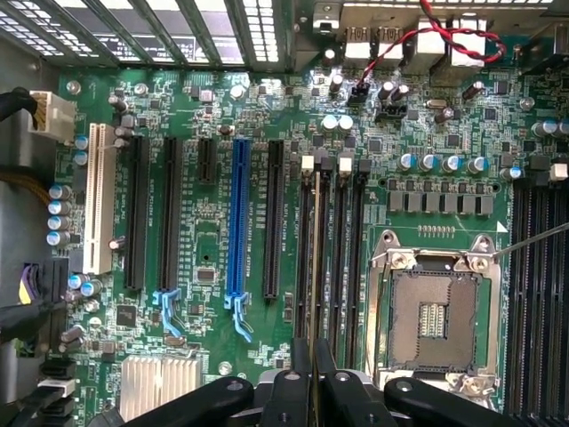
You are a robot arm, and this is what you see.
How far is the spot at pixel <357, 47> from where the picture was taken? 19 cm
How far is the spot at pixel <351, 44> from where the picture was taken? 19 cm
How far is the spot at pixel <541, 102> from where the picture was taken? 20 cm
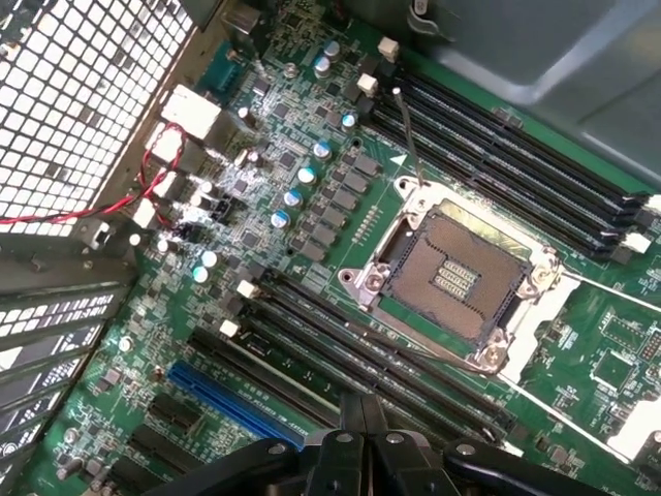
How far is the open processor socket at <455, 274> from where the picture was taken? 21 cm
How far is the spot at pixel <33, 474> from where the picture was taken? 22 cm
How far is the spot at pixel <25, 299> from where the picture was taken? 15 cm
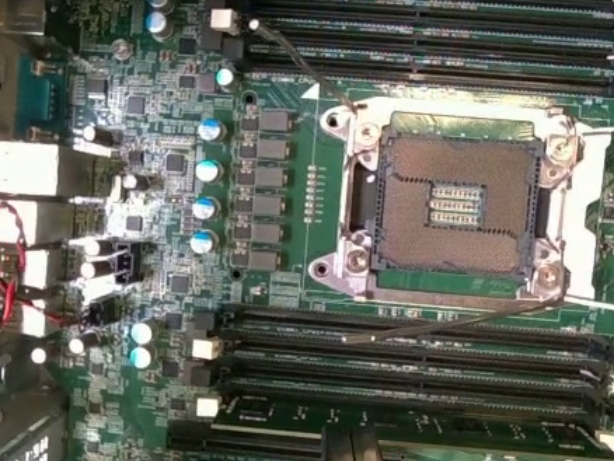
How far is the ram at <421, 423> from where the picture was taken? 20 cm
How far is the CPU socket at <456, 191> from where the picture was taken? 21 cm
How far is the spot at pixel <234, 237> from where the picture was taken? 21 cm
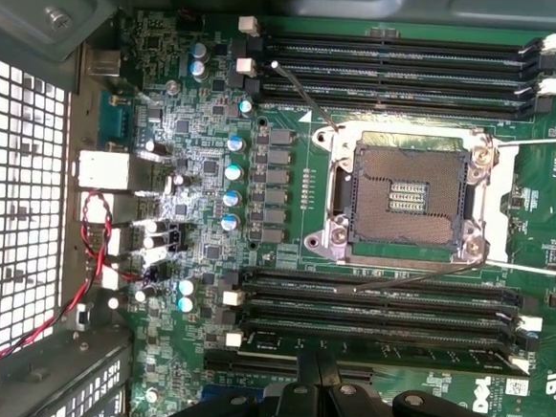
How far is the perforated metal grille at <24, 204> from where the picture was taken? 15 cm
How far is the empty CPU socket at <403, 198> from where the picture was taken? 20 cm
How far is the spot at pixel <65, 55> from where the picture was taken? 16 cm
